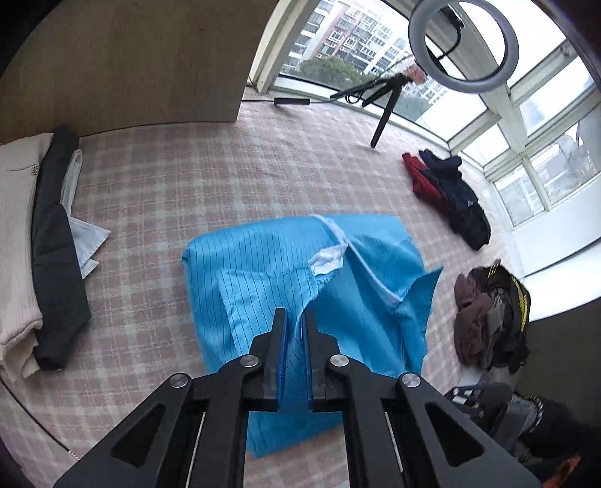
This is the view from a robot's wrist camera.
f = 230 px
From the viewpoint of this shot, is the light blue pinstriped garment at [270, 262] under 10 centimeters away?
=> no
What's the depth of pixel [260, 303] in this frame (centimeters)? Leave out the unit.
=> 16.6
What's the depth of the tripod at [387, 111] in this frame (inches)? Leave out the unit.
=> 15.2
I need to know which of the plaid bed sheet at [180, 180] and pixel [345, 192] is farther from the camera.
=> pixel [345, 192]
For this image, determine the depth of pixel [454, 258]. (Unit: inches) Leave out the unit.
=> 17.8
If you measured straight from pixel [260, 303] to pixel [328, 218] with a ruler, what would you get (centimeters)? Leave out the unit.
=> 13.3
